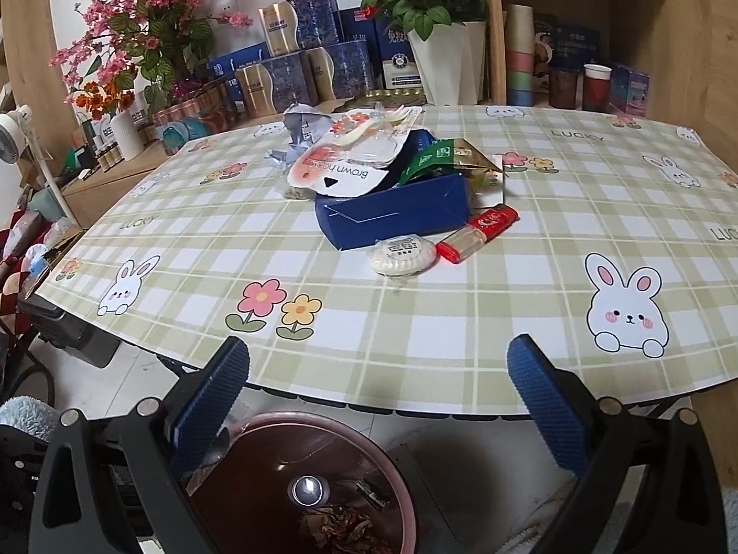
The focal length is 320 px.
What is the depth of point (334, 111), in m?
0.70
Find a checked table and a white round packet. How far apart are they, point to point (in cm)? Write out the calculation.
Checked table: at (485, 333), depth ~ 19.1 cm
White round packet: at (401, 256), depth ~ 23.6 cm
Offset across the image ~ 6.9 cm
Depth offset = 23.6 - 19.1 = 4.5 cm
Total distance = sqrt(offset across the image**2 + depth offset**2) = sqrt(6.9**2 + 4.5**2) = 8.2 cm
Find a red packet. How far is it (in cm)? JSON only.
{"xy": [476, 227], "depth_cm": 25.5}
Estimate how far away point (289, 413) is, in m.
0.32
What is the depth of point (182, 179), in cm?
49.5
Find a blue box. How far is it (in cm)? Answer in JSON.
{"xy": [395, 212], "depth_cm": 25.8}
